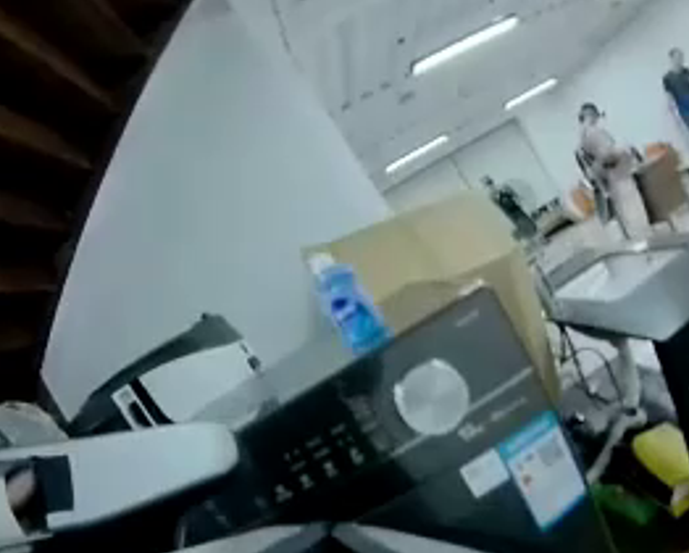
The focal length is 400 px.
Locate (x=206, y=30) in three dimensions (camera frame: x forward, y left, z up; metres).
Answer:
(1.630, 0.612, 1.129)

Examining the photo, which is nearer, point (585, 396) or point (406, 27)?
point (585, 396)

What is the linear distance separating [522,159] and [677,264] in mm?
5055

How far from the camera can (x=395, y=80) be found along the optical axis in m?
3.891

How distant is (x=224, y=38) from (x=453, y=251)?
1468 millimetres

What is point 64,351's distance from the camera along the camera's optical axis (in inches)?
59.97

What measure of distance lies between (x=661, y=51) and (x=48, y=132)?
6.146 metres

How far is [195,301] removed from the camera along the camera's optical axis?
1.613 metres

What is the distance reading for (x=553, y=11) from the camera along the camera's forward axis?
3769mm

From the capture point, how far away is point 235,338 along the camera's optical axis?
4.474 ft

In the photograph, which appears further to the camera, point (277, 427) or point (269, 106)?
point (269, 106)

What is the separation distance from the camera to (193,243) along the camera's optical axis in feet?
5.316

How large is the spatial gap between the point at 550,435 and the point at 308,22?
8.540 feet

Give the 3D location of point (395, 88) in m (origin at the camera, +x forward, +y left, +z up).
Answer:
(3.987, -0.531, 1.967)

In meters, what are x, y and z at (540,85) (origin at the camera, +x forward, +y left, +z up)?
(5.245, -2.808, 2.817)

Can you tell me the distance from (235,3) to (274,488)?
2.089m

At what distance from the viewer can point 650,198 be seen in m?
3.337

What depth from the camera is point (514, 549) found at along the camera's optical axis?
0.331 m

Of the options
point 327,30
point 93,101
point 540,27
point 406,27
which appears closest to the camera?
point 93,101

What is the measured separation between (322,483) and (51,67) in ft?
5.011

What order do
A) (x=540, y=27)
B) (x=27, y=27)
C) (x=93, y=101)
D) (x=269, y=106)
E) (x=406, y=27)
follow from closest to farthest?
(x=27, y=27) < (x=93, y=101) < (x=269, y=106) < (x=406, y=27) < (x=540, y=27)

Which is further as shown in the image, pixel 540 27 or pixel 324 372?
pixel 540 27

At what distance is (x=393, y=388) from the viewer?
1.118ft
